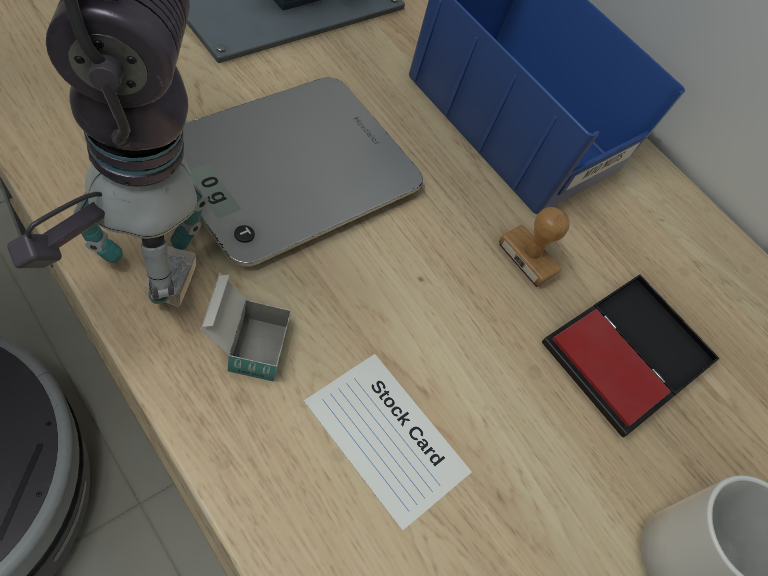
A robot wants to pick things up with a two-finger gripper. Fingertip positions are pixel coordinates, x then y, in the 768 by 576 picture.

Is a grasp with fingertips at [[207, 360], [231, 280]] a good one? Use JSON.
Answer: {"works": true}

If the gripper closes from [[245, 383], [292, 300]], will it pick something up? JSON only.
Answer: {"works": false, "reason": "misses"}

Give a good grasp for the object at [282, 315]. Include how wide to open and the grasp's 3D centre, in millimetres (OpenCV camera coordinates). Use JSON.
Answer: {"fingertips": [[202, 366], [242, 276]], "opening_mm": 85, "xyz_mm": [-126, 25, 537]}

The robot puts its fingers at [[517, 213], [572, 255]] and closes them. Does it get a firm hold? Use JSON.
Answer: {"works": true}

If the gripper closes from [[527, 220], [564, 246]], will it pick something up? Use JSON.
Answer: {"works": true}

